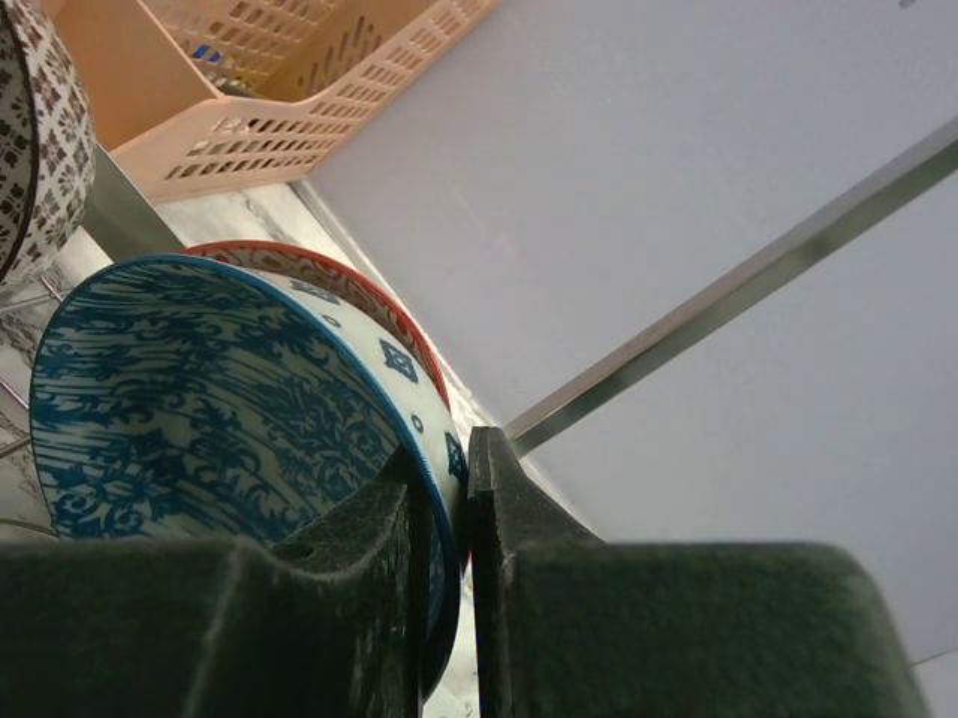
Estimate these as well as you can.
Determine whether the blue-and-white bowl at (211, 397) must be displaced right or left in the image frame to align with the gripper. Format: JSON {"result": "right"}
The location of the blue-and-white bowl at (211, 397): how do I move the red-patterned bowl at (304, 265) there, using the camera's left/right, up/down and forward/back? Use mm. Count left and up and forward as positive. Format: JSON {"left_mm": 28, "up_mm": -38, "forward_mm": 2}
